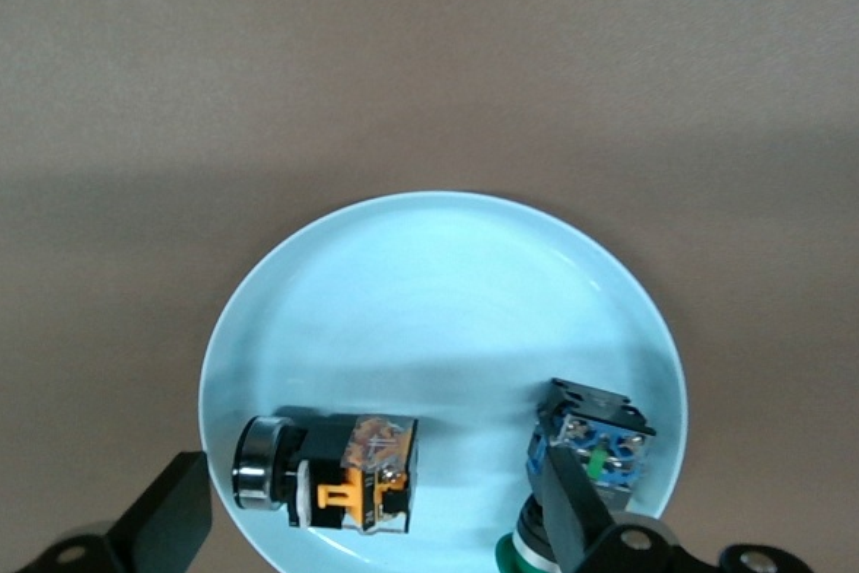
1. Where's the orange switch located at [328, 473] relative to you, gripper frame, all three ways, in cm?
left 2.1 cm, down 2.3 cm, forward 3.8 cm
